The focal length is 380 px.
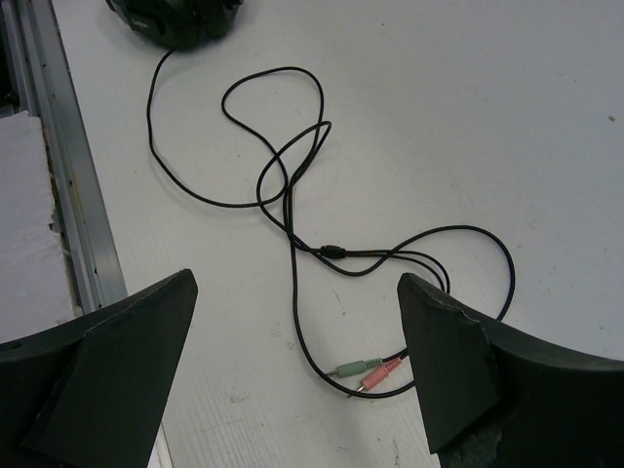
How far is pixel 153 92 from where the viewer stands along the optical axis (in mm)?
419

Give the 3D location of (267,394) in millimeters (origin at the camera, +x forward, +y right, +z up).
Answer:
(275, -32, -112)

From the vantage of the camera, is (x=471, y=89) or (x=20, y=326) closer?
(x=20, y=326)

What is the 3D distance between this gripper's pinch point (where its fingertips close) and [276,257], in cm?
17.5

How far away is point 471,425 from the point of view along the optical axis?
87mm

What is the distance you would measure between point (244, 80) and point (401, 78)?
17.0 cm

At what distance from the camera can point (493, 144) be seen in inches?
14.23

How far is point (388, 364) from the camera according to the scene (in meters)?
0.277

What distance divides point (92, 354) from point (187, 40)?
44.8 centimetres

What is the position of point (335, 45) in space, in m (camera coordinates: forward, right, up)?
(0.435, 0.027, 0.223)

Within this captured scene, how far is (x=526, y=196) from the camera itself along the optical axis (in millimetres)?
335

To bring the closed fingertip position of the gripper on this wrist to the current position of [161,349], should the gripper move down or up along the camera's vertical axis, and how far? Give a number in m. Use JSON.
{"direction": "down", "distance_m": 0.018}

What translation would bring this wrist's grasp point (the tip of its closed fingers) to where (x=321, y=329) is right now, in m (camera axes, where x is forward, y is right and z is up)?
(0.144, 0.013, -0.052)

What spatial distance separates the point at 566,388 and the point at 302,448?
0.240 meters

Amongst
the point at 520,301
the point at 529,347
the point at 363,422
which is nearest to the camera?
the point at 529,347

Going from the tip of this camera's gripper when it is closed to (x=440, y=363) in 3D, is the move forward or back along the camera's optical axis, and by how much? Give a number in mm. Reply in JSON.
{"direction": "back", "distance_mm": 42}

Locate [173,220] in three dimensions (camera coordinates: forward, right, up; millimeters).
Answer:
(344, -126, 17)

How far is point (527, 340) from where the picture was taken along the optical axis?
0.085 m

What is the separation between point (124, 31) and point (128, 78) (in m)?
0.086

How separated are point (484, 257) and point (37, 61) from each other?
55.4 cm

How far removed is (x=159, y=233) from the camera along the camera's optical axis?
0.339 metres

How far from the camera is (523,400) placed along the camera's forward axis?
0.067 metres

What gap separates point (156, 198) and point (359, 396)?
24.9cm

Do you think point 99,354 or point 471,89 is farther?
point 471,89

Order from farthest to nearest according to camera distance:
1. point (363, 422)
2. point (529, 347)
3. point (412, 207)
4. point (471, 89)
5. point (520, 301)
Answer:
point (471, 89) → point (412, 207) → point (520, 301) → point (363, 422) → point (529, 347)

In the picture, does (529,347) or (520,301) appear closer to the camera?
(529,347)

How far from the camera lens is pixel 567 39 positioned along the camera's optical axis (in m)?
0.418
